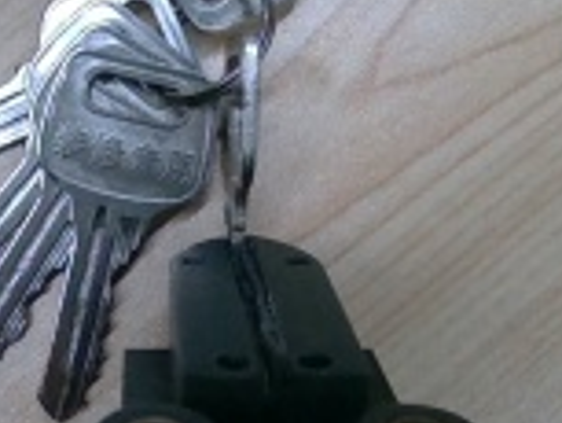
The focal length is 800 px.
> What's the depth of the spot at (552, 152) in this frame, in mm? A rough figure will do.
124mm
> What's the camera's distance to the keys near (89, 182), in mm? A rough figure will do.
113mm
